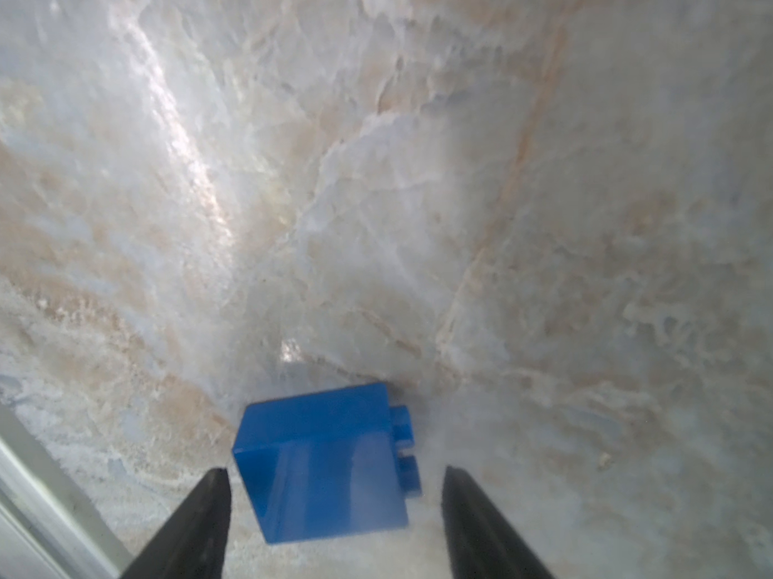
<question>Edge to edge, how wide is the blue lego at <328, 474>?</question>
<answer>0.039 metres</answer>
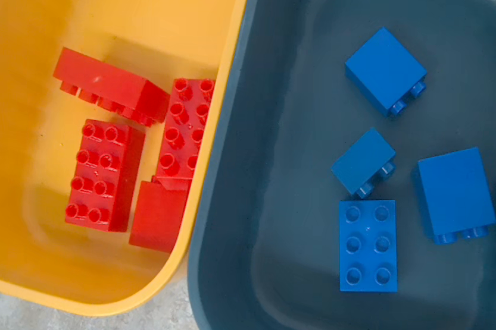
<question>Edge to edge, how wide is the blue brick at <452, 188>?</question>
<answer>0.035 metres</answer>
